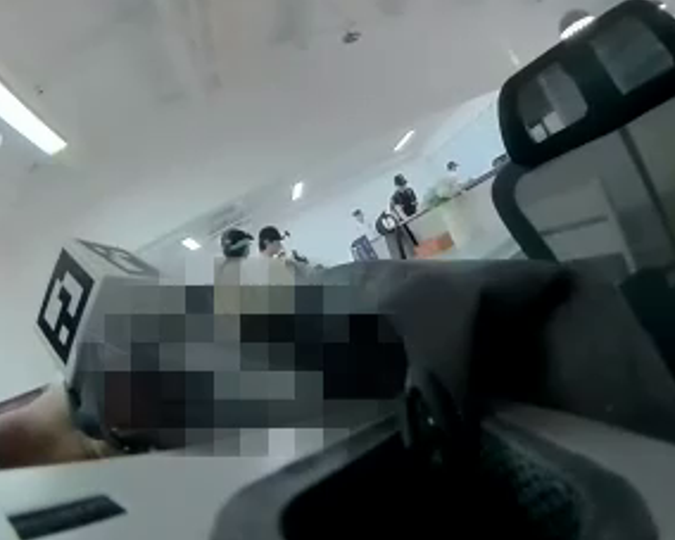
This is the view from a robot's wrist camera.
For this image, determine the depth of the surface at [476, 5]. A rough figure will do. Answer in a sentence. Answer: The estimated depth of the surface at [476, 5] from the camera is 377 cm.
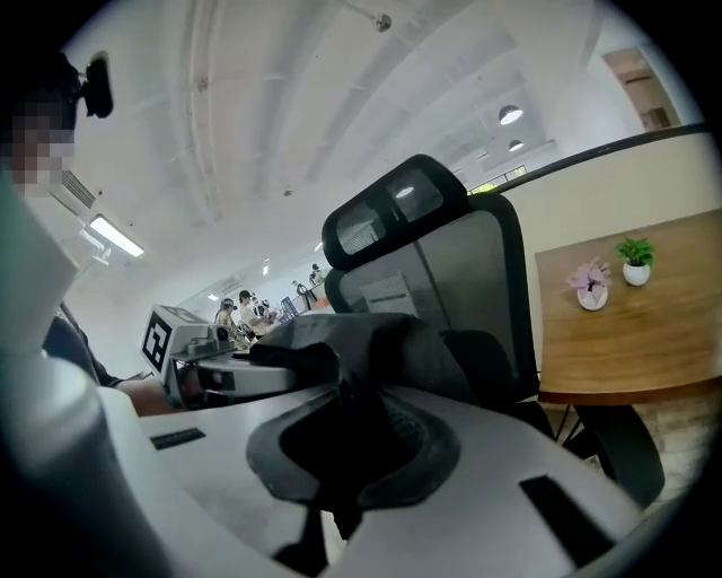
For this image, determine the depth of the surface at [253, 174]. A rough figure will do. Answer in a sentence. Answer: The estimated depth of the surface at [253, 174] from the camera is 248 cm.
